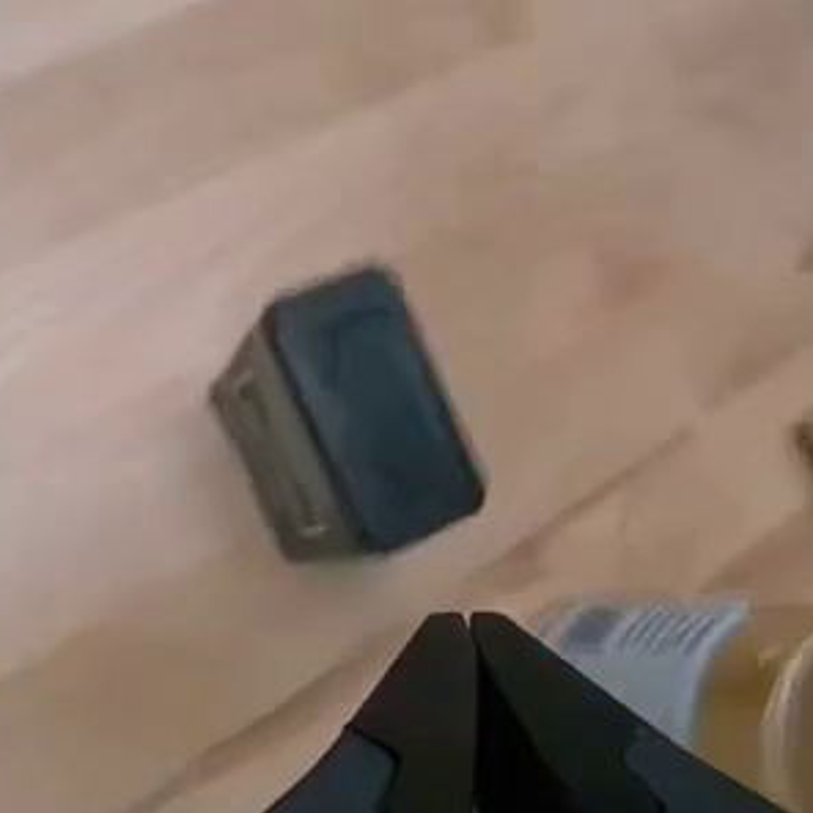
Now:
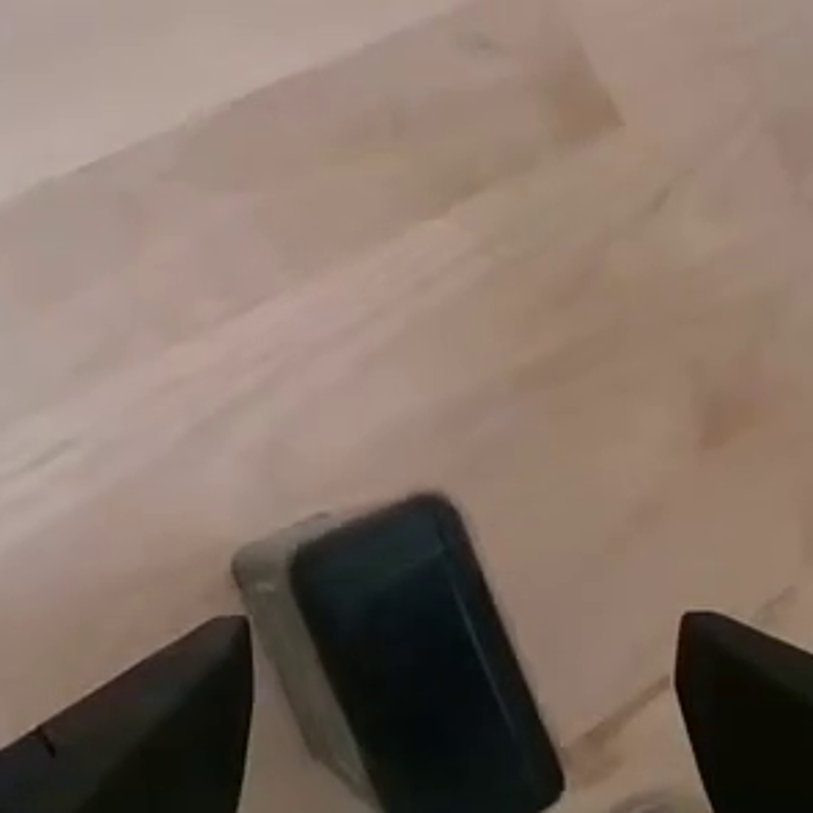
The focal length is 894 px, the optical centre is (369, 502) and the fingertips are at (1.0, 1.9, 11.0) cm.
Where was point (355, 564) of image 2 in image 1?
[315, 313]
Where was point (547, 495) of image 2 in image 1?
[478, 342]
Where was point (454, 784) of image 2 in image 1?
[397, 484]
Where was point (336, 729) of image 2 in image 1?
[311, 481]
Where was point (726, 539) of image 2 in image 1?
[632, 384]
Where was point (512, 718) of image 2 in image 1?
[437, 425]
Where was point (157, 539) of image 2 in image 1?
[143, 368]
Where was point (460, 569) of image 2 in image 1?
[399, 320]
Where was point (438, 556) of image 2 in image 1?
[382, 306]
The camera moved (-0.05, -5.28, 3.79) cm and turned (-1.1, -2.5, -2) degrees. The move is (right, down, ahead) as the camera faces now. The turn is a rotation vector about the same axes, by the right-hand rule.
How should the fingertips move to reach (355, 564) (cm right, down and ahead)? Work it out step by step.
Same point in image 1: (315, 313)
Lens distortion: small
Without the rotation = (315, 313) rotated by (1.1, 2.5, 2) degrees = (361, 294)
Parallax in y = 294 - 564 = -270 px
Pixels from centre = 294 - 502 = -208 px
Depth = (focal length * move down - pixels from centre * move ahead) / parallax = (894 * (-5.28) - (-208) * 3.79) / (-270) = (-4720.32 - (-788.32)) / (-270) = -3932 / (-270) = 14.6 cm
Right of the camera = (x - centre x) * depth / focal length = (355 - 369) * 14.6 / 894 = -0.2 cm
Down from the camera = (y - centre y) * depth / focal length = (564 - 502) * 14.6 / 894 = 1.0 cm
Offset = (right, down, depth) - fingertips = (-0.2, 1.0, 14.6) - (1.0, 1.9, 11.0) = (-1.2, -0.9, 3.6) cm
If I closed now, would that point be between the fingertips? no
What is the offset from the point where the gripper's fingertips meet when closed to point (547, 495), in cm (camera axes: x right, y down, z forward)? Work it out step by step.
Same point in image 1: (478, 342)
Lens distortion: small
Without the rotation = (478, 342) rotated by (1.1, 2.5, 2) degrees = (524, 328)
Parallax in y = 328 - 495 = -167 px
Pixels from centre = 328 - 502 = -174 px
Depth = (focal length * move down - pixels from centre * move ahead) / parallax = (894 * (-5.28) - (-174) * 3.79) / (-167) = (-4720.32 - (-659.46)) / (-167) = -4060.86 / (-167) = 24.3 cm
Right of the camera = (x - centre x) * depth / focal length = (547 - 369) * 24.3 / 894 = 4.8 cm
Down from the camera = (y - centre y) * depth / focal length = (495 - 502) * 24.3 / 894 = -0.2 cm
Offset = (right, down, depth) - fingertips = (4.8, -0.2, 24.3) - (1.0, 1.9, 11.0) = (3.8, -2.1, 13.3) cm
If I closed now, would that point be between the fingertips? no
